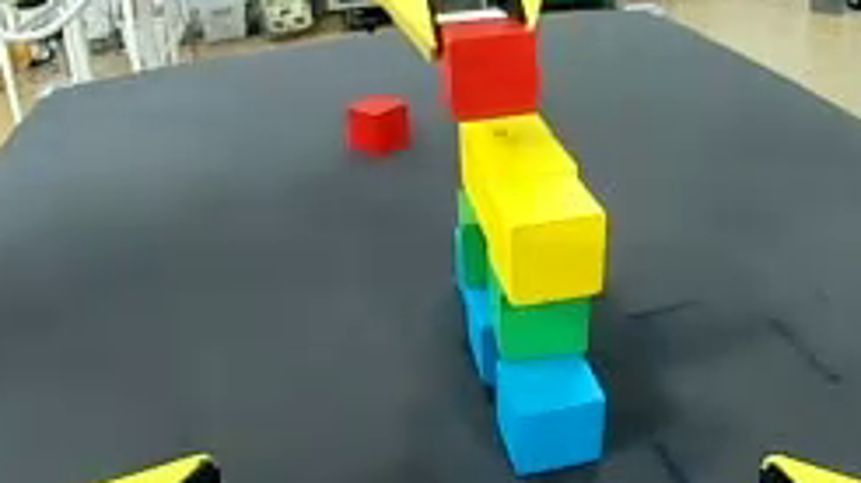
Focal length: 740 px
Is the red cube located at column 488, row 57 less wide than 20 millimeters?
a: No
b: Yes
a

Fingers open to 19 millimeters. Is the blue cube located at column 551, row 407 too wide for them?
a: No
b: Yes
b

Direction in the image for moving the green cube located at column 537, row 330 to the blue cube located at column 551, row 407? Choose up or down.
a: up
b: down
b

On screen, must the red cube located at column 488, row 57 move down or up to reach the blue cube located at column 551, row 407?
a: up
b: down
b

